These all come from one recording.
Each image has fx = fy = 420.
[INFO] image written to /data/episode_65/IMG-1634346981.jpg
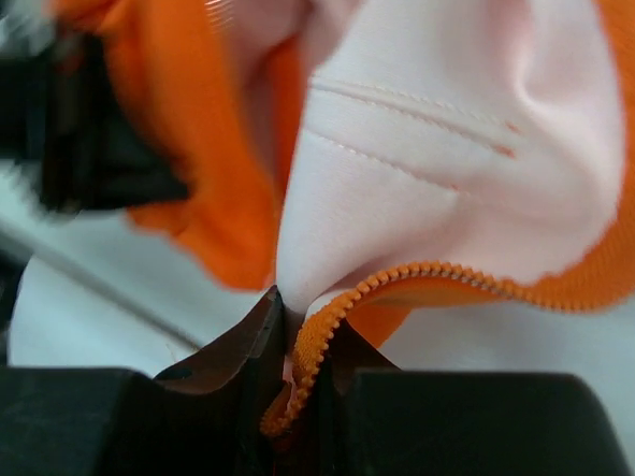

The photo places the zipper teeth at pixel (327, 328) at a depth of 9.9 cm.
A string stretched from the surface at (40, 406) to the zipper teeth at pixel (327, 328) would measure 7.2 cm.
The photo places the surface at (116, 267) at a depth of 34.9 cm.
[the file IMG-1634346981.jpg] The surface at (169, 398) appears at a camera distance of 4.2 cm.
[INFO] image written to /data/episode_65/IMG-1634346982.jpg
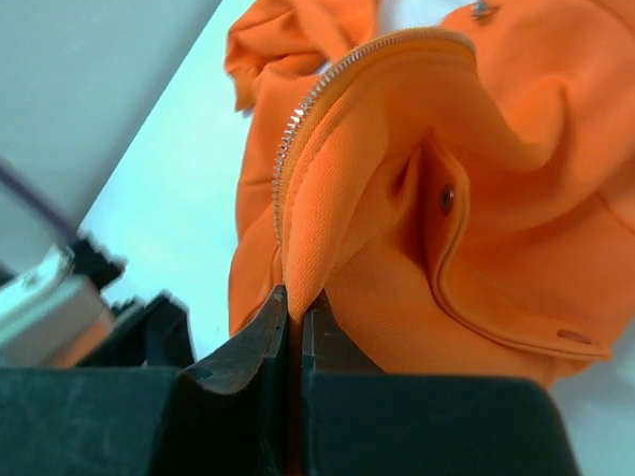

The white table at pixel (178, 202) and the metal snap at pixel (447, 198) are 47.8 cm apart.
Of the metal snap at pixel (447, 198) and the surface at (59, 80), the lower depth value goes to the metal snap at pixel (447, 198).
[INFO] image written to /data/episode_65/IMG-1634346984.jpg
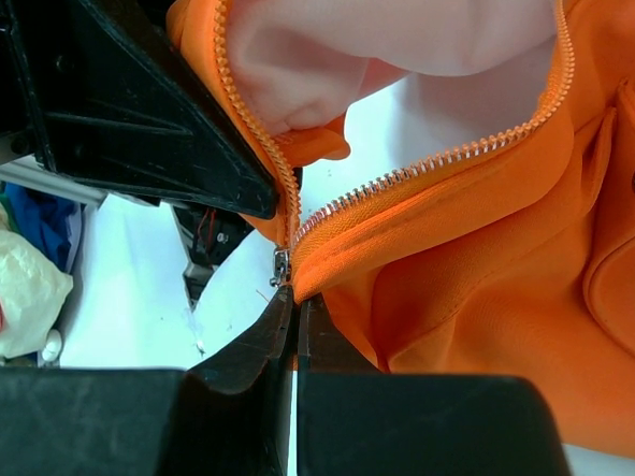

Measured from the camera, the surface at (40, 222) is 71.5 cm away.
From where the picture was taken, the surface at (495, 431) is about 3.0 cm away.
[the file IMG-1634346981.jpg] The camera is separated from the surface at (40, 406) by 3.2 cm.
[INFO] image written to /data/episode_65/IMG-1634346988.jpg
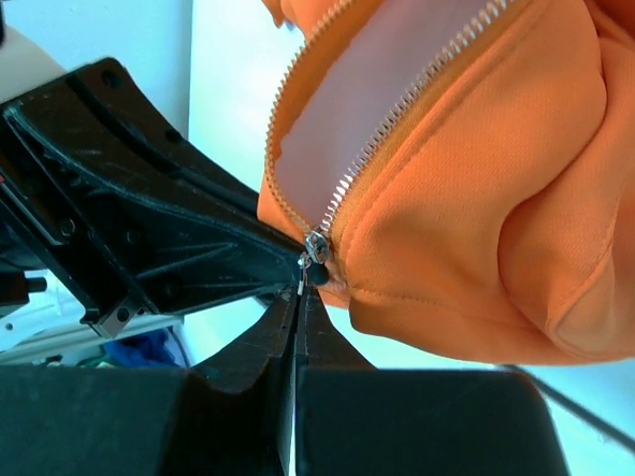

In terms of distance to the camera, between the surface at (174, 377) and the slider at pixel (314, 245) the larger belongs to the slider at pixel (314, 245).
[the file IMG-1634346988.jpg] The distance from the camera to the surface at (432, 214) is 12.8 cm.
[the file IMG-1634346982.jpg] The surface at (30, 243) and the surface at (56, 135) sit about 18.7 cm from each other.
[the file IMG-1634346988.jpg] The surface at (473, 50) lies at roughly 11.5 cm from the camera.
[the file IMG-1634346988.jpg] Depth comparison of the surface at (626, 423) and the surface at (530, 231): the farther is the surface at (626, 423).
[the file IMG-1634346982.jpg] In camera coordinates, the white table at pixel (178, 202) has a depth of 58.8 cm.
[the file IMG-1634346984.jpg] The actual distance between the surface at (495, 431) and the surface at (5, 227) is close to 82.8 cm.
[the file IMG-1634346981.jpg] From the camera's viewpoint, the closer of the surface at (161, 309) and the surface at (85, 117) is the surface at (85, 117).
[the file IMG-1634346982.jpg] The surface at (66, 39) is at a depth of 62.2 cm.
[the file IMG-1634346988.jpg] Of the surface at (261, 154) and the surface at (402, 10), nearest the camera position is the surface at (402, 10).
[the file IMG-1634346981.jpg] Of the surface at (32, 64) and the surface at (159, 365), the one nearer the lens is the surface at (32, 64).
